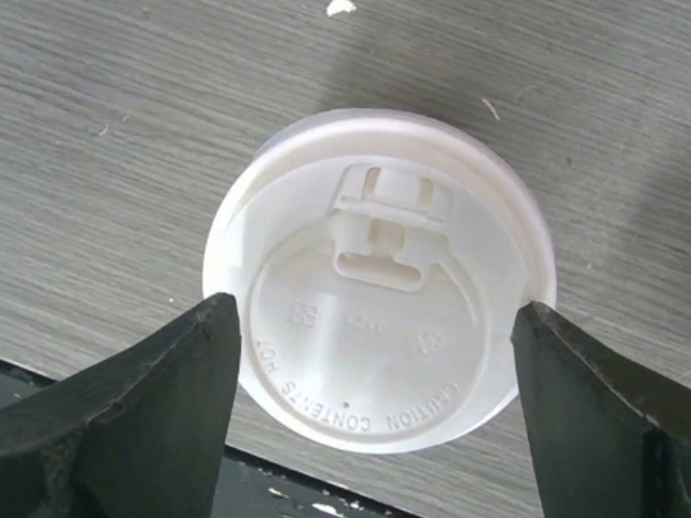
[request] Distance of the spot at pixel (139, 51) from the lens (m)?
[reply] 0.25
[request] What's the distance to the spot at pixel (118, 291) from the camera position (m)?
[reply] 0.28
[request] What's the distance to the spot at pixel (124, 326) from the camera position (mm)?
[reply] 288
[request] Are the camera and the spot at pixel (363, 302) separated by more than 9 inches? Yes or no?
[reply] no
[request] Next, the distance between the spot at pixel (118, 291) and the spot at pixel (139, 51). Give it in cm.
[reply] 10
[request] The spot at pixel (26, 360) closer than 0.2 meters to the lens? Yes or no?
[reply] no
